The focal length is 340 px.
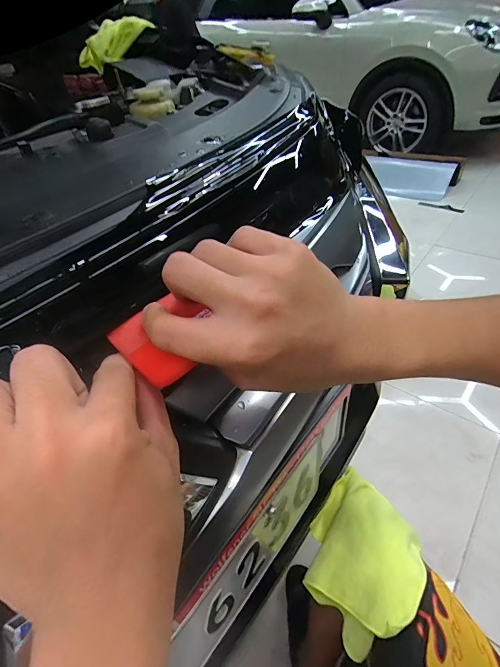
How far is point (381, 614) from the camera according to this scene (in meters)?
0.43

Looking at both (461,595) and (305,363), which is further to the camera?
(461,595)

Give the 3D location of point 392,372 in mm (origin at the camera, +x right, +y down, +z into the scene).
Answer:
(90, 25, 215)

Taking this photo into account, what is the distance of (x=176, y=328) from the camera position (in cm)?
17.6

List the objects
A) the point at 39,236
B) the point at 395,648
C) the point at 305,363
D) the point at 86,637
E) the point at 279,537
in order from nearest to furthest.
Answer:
the point at 86,637
the point at 305,363
the point at 39,236
the point at 279,537
the point at 395,648

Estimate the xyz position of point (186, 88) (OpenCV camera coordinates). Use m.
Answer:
(-0.110, -0.424, 0.586)

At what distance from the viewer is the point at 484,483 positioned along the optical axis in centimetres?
106.1

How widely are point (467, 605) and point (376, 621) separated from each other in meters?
0.65

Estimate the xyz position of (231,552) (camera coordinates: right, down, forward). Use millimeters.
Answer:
(-15, 176, 272)

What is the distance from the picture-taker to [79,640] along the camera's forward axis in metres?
0.14

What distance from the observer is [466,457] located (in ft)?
3.61

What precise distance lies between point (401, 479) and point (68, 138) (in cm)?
122.3

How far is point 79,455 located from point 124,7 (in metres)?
1.73

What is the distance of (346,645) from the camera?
46.4 centimetres

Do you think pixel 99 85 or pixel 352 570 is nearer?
pixel 352 570

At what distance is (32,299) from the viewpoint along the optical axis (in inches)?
8.25

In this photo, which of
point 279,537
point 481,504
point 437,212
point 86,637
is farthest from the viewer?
point 437,212

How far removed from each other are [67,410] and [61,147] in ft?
1.35

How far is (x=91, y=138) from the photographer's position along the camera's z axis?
431 mm

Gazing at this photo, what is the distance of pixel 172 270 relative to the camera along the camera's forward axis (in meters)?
0.18

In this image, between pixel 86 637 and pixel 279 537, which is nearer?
pixel 86 637

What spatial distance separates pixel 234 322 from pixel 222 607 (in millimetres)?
296

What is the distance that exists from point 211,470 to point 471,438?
116.9cm
